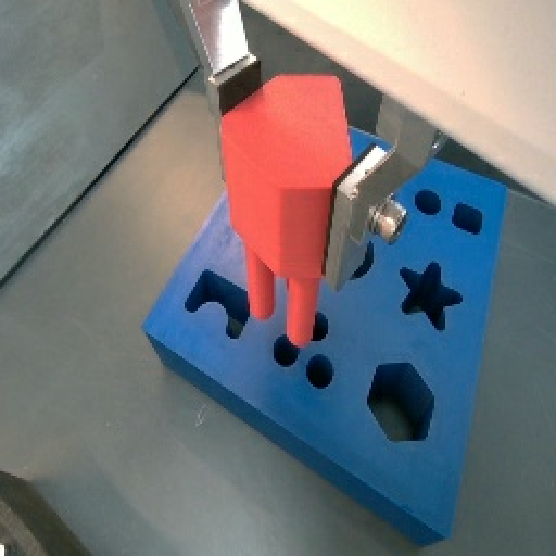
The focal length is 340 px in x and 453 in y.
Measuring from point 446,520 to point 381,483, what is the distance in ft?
0.122

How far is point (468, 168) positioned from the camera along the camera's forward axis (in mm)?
365

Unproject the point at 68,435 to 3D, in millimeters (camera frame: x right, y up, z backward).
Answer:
(-169, -98, -279)

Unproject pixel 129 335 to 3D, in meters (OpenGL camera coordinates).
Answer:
(-0.133, -0.040, -0.315)

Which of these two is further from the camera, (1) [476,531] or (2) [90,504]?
(2) [90,504]

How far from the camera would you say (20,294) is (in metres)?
0.344

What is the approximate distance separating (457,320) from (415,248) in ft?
0.175

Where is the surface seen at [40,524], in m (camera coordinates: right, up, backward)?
(-0.149, -0.119, -0.217)

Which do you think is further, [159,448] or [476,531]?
[159,448]

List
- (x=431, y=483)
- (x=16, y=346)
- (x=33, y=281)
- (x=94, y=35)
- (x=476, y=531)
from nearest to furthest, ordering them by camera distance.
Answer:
1. (x=431, y=483)
2. (x=476, y=531)
3. (x=16, y=346)
4. (x=33, y=281)
5. (x=94, y=35)

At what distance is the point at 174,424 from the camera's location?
0.276 m

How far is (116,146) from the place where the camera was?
42.0cm

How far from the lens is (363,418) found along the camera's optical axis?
21.9cm

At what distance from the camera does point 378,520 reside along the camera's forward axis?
0.237 m

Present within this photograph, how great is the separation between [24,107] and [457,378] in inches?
18.30

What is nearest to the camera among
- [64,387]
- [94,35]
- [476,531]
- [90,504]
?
[476,531]

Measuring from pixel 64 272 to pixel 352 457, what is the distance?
31.6 cm

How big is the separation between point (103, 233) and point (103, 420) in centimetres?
16.0

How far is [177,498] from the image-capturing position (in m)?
0.253

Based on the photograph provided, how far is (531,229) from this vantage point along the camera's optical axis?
33.2 cm

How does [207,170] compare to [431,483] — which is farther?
[207,170]

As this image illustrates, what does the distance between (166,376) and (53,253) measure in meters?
0.182

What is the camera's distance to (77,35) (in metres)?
0.407
